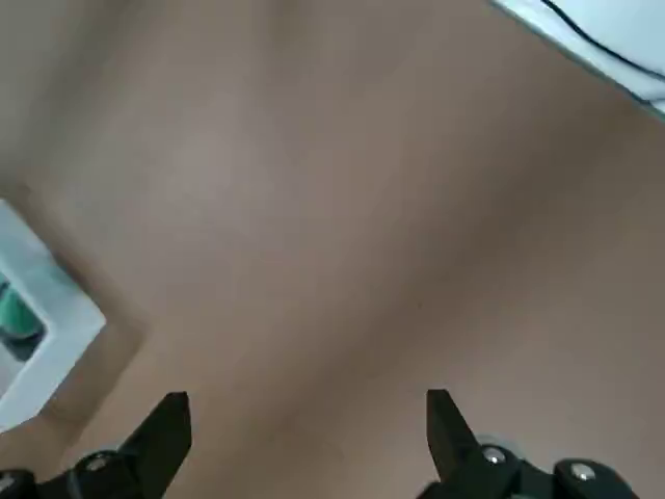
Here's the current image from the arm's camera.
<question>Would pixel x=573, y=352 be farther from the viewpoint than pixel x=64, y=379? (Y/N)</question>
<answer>N</answer>
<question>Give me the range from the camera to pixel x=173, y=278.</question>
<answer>around 57.4cm</answer>
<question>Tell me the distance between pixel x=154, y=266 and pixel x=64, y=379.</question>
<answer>around 25.7cm</answer>
